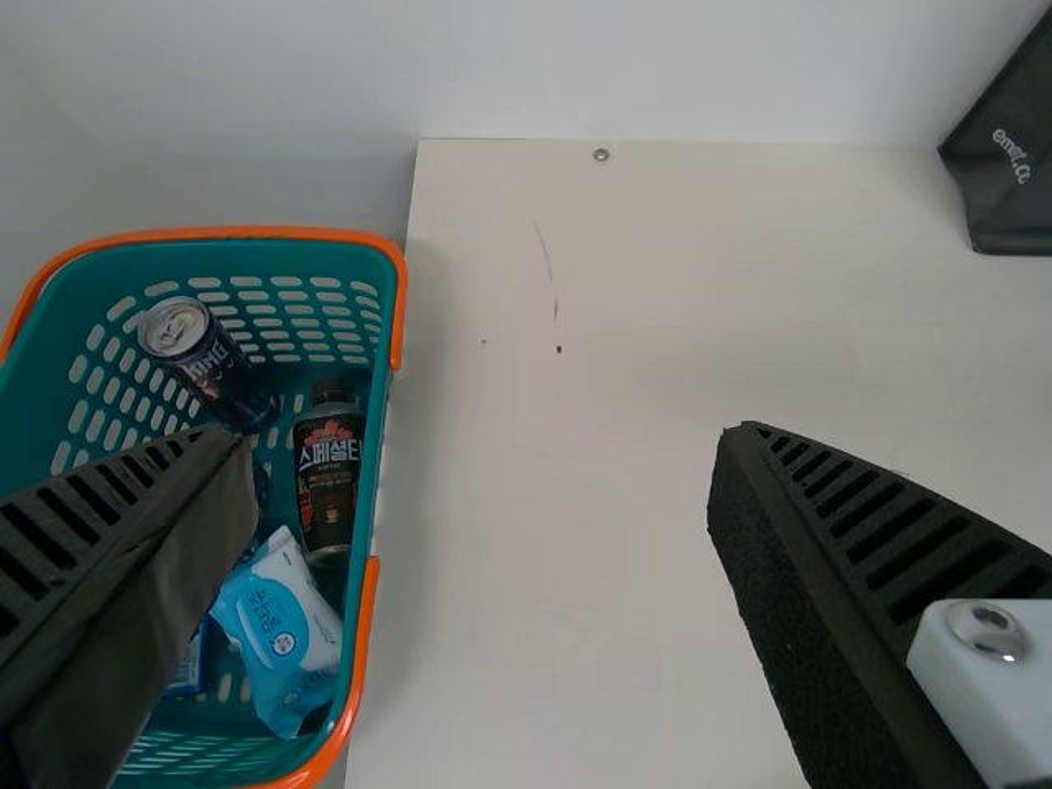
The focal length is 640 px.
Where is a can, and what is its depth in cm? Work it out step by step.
Location: (224, 377)
Edges: (187, 388), (232, 343)
Size in the image = √((232 − 187)² + (388 − 343)²) = 64 px
Real size ≈ 5.1 cm
Depth = focal length × real size / size in the image = 640 × 5.1 / 64 = 51.0 cm
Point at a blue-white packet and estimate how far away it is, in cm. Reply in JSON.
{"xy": [283, 627], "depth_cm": 48.3}
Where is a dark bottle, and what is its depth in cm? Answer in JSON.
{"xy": [331, 469], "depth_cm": 52.6}
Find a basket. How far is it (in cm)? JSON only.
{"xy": [372, 433], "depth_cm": 40.1}
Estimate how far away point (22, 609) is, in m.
0.070
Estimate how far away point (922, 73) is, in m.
0.527
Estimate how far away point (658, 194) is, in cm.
56.6
